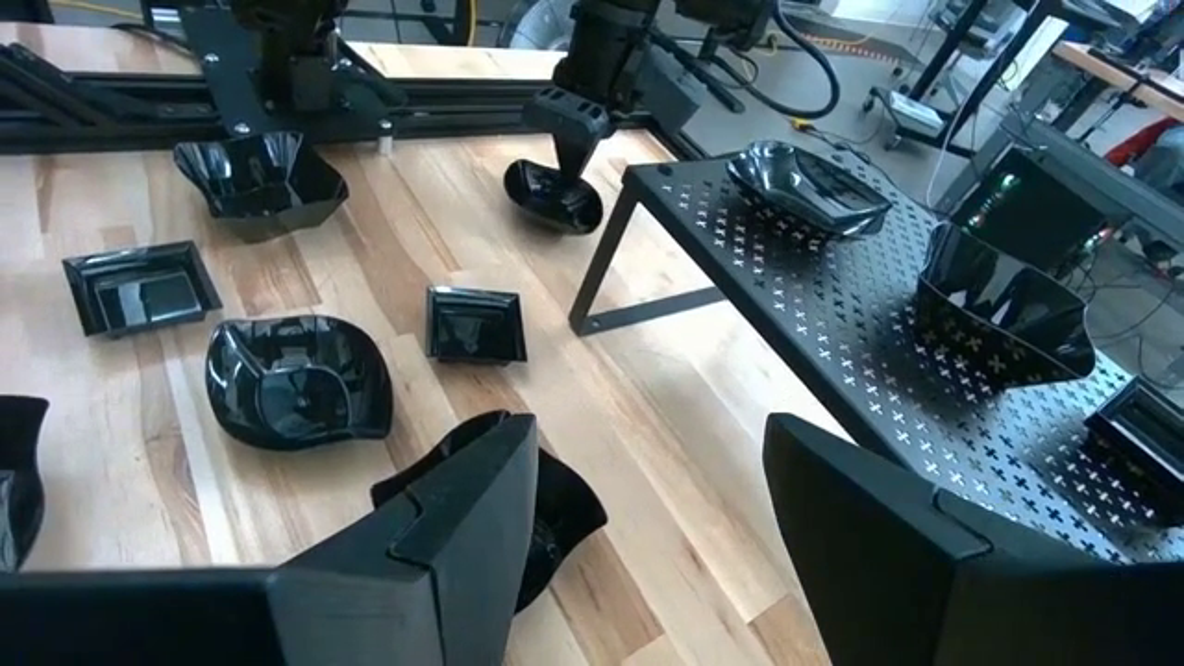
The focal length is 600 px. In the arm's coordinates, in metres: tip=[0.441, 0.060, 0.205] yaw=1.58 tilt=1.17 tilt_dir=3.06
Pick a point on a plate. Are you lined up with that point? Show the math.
Plate: at (557, 509)
Going straight down, the gripper lands: below the image
Offset right in the image ≈ 0.009 m
Offset up in the image ≈ 0.093 m
Image right, in the arm's axes = (cos(yaw), sin(yaw)) = (cos(1.58), sin(1.58)) = (-0.009, 1.000)
Image up, in the arm's axes = (-sin(yaw), cos(yaw)) = (-1.000, -0.009)
Move = offset right · image right + offset up · image up = 0.009 · (-0.009, 1.000) + 0.093 · (-1.000, -0.009) = (-0.093, 0.008) m
Goal = tip + move = (0.441, 0.060) + (-0.093, 0.008) = (0.348, 0.068) m
Length of the move = √((-0.093)² + 0.008²) = 0.093 m
Lined up (within 0.02 m)? 0.093 ≥ 0.02, so no
